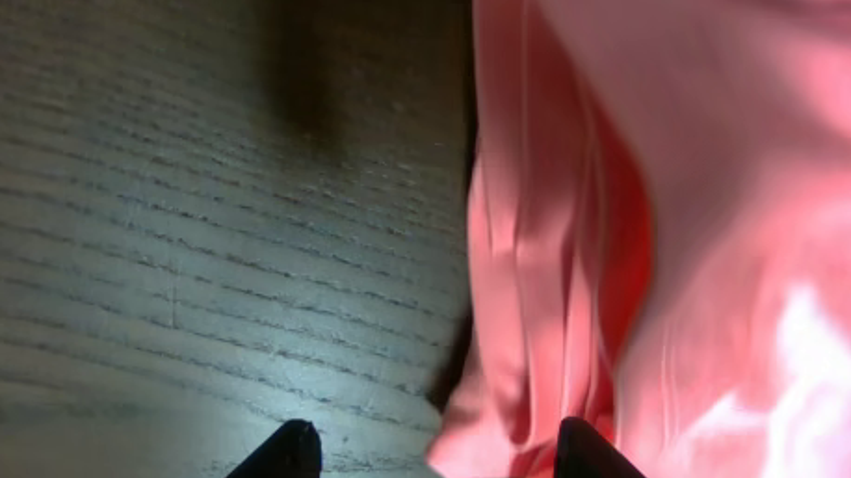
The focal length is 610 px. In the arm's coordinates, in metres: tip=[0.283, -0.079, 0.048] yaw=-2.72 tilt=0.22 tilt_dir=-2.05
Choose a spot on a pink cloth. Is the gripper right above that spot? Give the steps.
Pink cloth: at (744, 190)
Where the gripper would land: (380, 293)
Offset right in the picture ≈ 0.086 m
Offset up in the picture ≈ 0.027 m
Picture right, in the arm's axes = (cos(yaw), sin(yaw)) = (cos(-2.72), sin(-2.72)) = (-0.912, -0.409)
Picture up, in the arm's axes = (-sin(yaw), cos(yaw)) = (0.409, -0.912)
Move = offset right × picture right + offset up × picture up = 0.086 × (-0.912, -0.409) + 0.027 × (0.409, -0.912) = (-0.067, -0.060) m
New position = tip + move = (0.283, -0.079) + (-0.067, -0.060) = (0.216, -0.139) m
Length of the move = √((-0.067)² + (-0.060)²) = 0.090 m
Lined up (within 0.02 m)? 0.090 ≥ 0.02, so no
